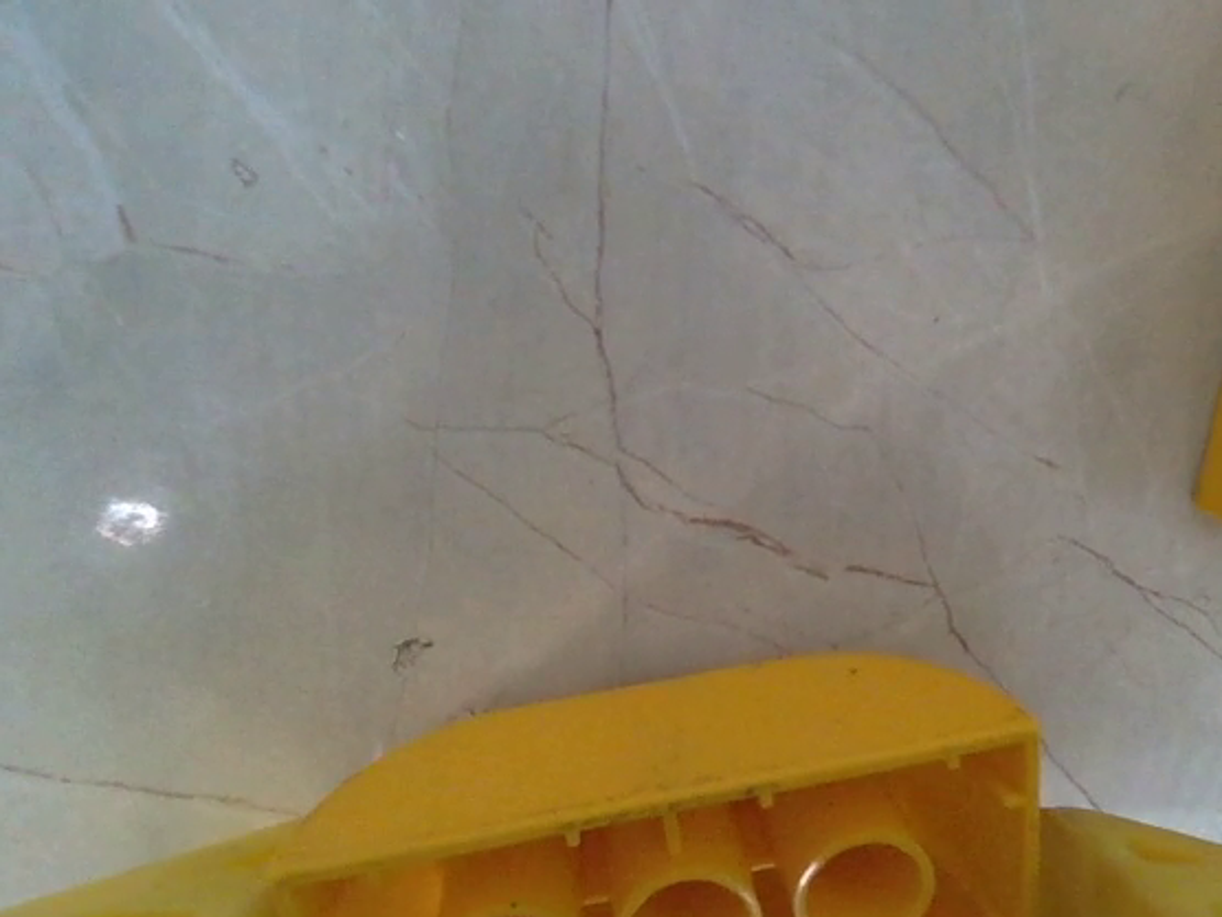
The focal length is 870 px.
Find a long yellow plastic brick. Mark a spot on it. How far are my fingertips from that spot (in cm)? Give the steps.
Where the fingertips would meet: pixel (698, 857), depth ≈ 9.3 cm
Long yellow plastic brick: pixel (662, 759), depth ≈ 7.4 cm
Ahead = object depth − fingertip depth = 7.4 − 9.3 = -1.9 cm
Right of the fingertips ≈ -0.3 cm
Down from the fingertips ≈ -1.5 cm
Total distance = √(ahead² + right² + down²) = √((-1.9)² + (-0.3)² + (-1.5)²) = 2.4 cm
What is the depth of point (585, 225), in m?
0.076
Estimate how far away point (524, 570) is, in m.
0.085
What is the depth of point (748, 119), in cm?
7.5
